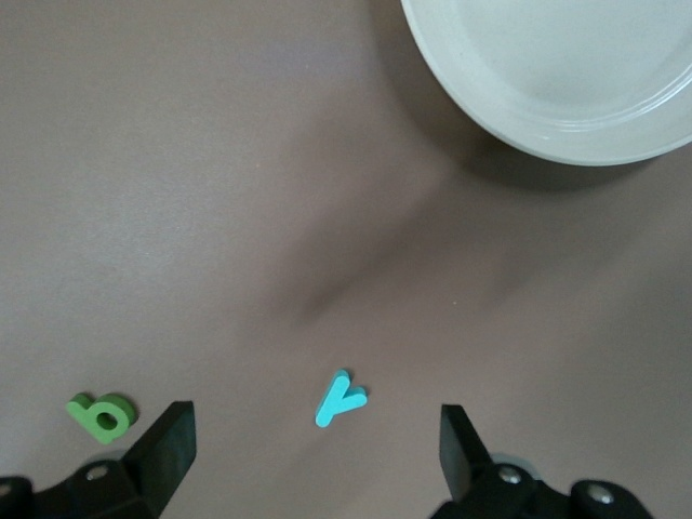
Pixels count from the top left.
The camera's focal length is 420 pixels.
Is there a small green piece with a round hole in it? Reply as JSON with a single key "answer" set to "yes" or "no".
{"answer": "yes"}
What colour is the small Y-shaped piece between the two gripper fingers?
Light blue
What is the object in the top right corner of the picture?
A plate
In this picture, how far from the camera is pixel (148, 214)?
21.3cm.
